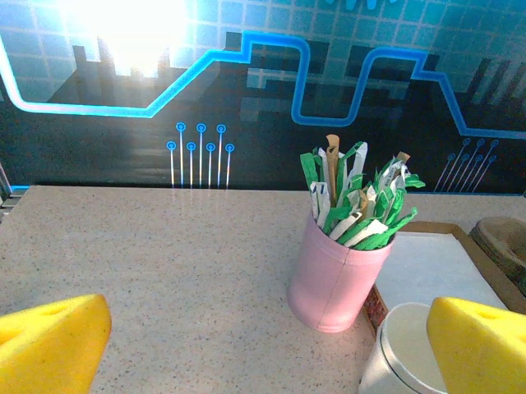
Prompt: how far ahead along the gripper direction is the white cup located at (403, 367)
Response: 10.5cm

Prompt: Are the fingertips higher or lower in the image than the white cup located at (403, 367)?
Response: Higher

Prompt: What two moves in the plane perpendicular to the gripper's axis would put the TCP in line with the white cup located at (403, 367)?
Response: Right 11.4cm, down 17.4cm

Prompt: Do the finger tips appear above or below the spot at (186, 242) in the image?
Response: Below

